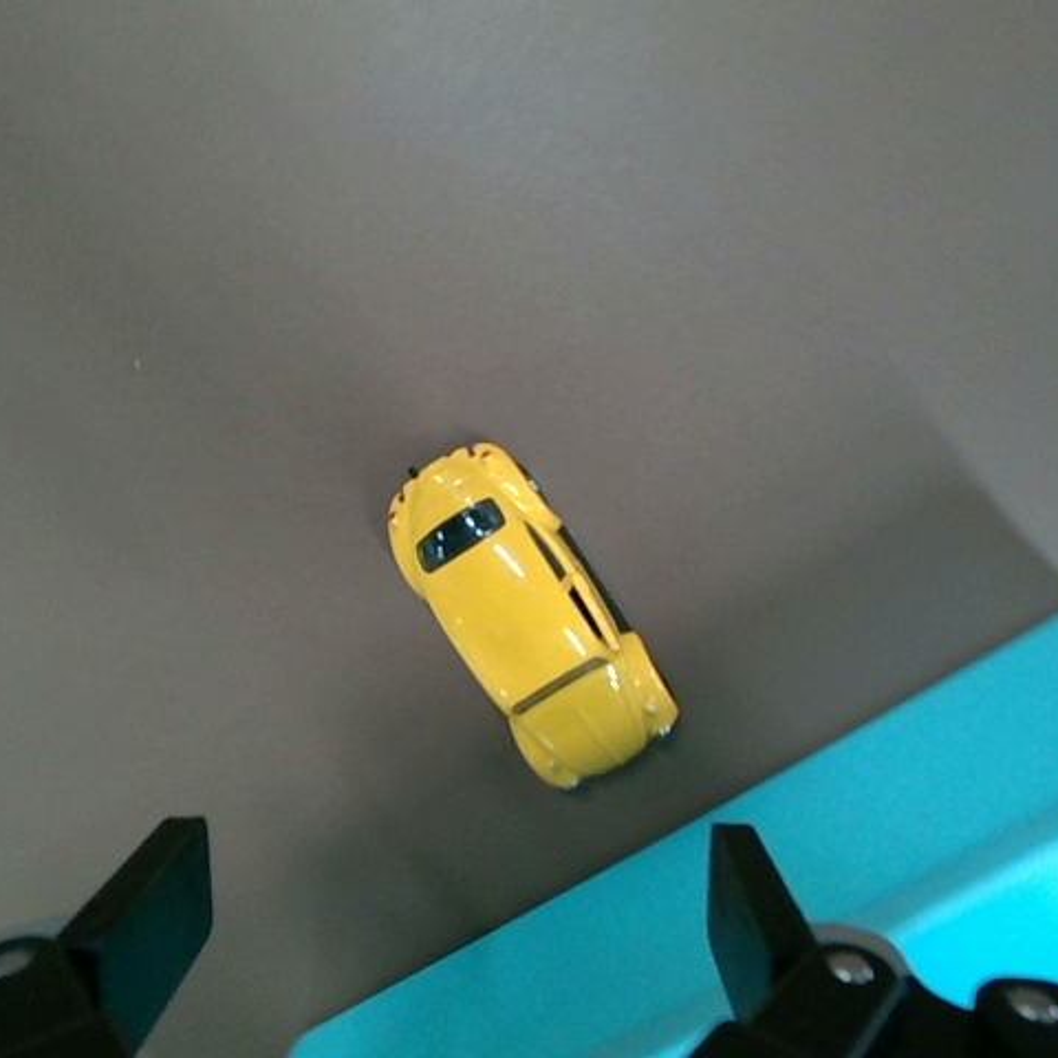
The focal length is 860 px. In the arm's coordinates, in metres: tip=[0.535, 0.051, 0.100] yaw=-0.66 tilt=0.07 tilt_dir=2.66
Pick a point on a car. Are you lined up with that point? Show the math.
Car: pixel (481, 545)
Where the gripper would land: (499, 711)
Offset right in the image ≈ -0.003 m
Offset up in the image ≈ 0.047 m
Image right, in the arm's axes = (cos(yaw), sin(yaw)) = (cos(-0.66), sin(-0.66)) = (0.790, -0.613)
Image up, in the arm's axes = (-sin(yaw), cos(yaw)) = (0.613, 0.790)
Move = offset right * image right + offset up * image up = -0.003 * (0.790, -0.613) + 0.047 * (0.613, 0.790) = (0.026, 0.039) m
Goal = tip + move = (0.535, 0.051) + (0.026, 0.039) = (0.561, 0.090) m
Distance to move = sqrt(0.026^2 + 0.039^2) = 0.047 m
Lined up (within 0.02 m)? 0.047 >= 0.02, so no
